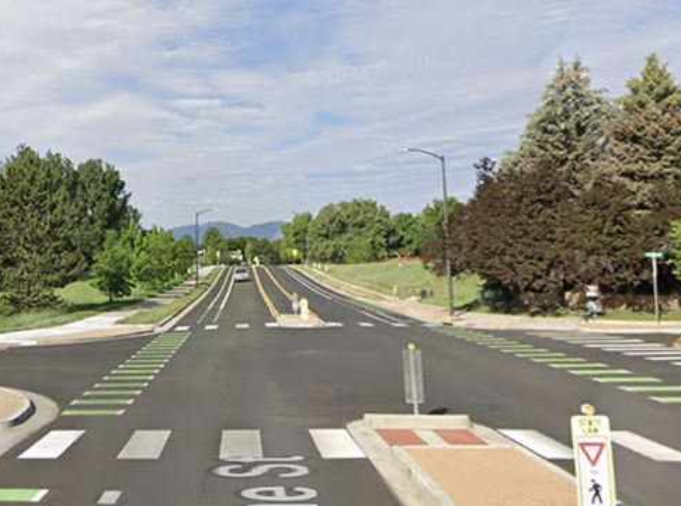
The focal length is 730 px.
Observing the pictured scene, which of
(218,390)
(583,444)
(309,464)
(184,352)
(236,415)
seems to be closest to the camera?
(583,444)

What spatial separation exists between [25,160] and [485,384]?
4490cm

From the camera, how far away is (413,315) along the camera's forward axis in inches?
1817

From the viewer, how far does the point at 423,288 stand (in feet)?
227

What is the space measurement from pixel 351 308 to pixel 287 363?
97.3ft

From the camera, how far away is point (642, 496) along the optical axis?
9550 millimetres

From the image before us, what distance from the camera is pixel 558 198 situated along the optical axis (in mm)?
41963

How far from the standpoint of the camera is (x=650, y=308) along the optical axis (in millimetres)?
41563

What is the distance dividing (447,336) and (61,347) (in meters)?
16.3

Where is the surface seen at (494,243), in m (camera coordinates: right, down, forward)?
(8.71, -0.53, 41.43)

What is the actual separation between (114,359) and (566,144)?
49191 millimetres

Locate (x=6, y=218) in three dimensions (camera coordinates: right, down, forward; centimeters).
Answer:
(-2357, -243, 5115)

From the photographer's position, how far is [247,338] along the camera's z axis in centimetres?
3227

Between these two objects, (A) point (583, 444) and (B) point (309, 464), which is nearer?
(A) point (583, 444)

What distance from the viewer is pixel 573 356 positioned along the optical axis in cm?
2464

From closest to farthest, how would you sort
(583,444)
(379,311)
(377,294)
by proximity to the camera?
(583,444) → (379,311) → (377,294)

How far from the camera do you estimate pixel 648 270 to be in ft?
132

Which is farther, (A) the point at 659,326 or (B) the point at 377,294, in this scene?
(B) the point at 377,294

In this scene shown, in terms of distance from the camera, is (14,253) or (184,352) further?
(14,253)

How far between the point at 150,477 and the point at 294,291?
209 feet

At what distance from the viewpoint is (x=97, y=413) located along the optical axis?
50.9 ft

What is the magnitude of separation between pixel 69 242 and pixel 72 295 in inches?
958

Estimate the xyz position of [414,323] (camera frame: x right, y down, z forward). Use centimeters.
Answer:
(403, 384, 3988)
